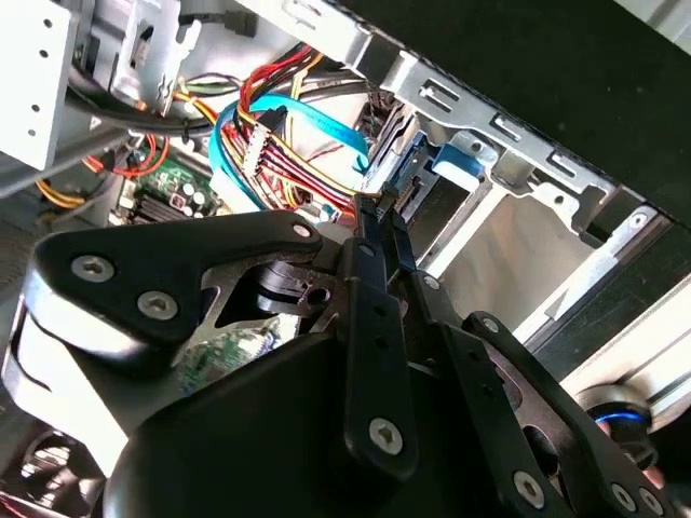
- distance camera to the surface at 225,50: 28.1 centimeters
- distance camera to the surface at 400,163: 16.1 centimeters
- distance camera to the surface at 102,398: 6.4 centimeters
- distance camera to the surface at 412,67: 12.5 centimeters
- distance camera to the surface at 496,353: 11.2 centimeters
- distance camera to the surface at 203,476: 5.5 centimeters
